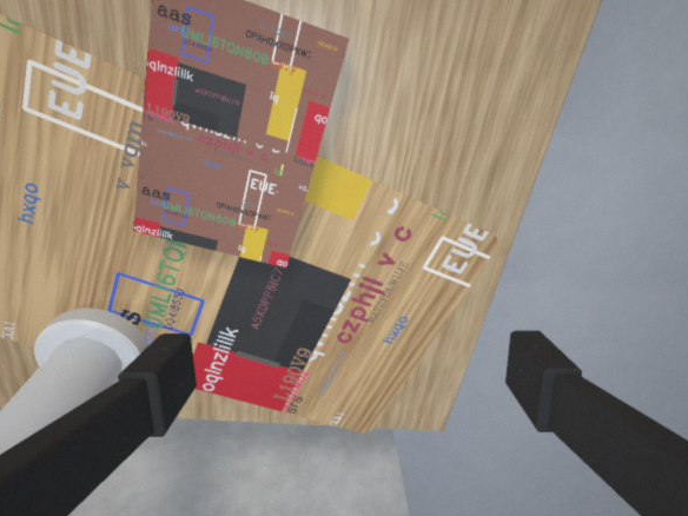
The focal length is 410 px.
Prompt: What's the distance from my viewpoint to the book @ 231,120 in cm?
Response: around 28.2 centimetres

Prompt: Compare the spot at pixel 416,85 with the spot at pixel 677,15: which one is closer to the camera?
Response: the spot at pixel 416,85

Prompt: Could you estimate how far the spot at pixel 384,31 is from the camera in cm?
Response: around 27.7 centimetres

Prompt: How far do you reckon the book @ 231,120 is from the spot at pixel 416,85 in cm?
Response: around 13.2 centimetres

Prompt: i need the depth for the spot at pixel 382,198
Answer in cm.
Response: around 33.1 centimetres

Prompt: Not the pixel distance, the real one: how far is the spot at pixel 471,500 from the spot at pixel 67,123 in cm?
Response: around 209.2 centimetres

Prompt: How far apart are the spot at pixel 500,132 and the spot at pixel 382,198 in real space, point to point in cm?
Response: around 10.2 centimetres

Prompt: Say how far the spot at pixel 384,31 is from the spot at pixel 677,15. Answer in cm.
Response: around 112.0 centimetres

